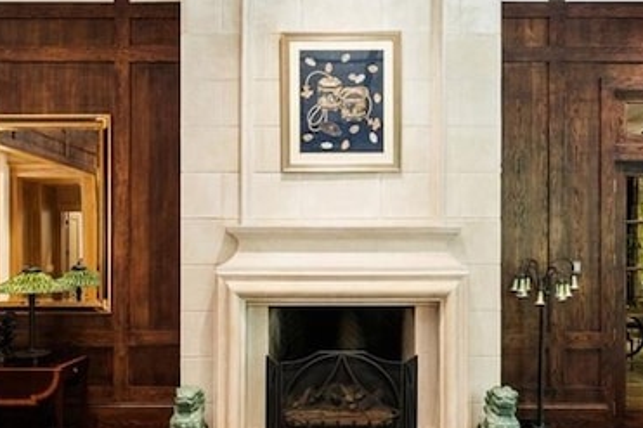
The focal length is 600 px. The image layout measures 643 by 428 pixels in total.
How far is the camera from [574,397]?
444cm

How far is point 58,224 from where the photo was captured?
4567 millimetres

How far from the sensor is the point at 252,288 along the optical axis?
376 centimetres

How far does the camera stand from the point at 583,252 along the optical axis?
178 inches

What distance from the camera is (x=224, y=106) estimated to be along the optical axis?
13.3 feet

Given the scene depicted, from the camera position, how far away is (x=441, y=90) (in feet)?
12.9

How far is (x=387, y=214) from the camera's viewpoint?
3930 millimetres

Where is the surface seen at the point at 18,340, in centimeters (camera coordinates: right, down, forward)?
(-231, 97, 457)

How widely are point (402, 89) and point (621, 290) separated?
232 centimetres

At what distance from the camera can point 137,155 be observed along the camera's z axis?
4.61 meters

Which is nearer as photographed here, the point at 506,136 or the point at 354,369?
the point at 354,369

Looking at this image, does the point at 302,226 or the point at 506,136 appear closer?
the point at 302,226

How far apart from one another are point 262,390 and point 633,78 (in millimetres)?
3636

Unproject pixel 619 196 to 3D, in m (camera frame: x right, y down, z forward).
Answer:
(2.30, -0.13, 4.57)

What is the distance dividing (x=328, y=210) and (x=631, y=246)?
2487 millimetres

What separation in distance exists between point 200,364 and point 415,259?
5.21 feet

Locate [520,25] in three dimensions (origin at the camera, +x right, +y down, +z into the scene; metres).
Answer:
(1.53, -1.44, 4.65)

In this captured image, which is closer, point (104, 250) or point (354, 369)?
point (354, 369)

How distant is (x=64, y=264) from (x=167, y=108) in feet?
4.63

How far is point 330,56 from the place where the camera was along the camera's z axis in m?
4.00

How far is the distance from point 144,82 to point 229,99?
3.24 ft
